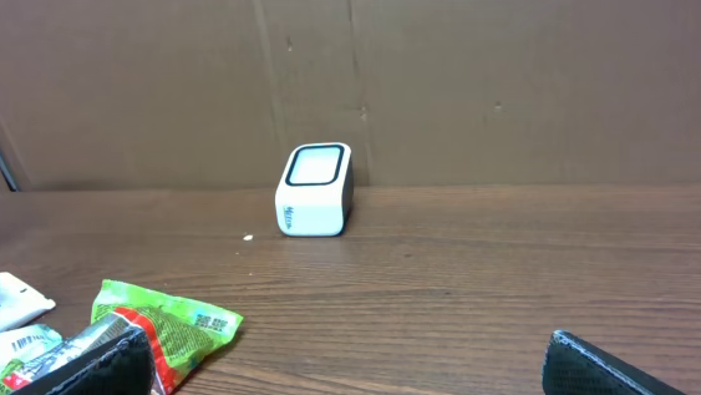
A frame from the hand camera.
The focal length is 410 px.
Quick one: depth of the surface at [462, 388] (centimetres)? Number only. 30
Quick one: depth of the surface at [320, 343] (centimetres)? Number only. 36
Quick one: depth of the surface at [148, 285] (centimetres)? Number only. 47
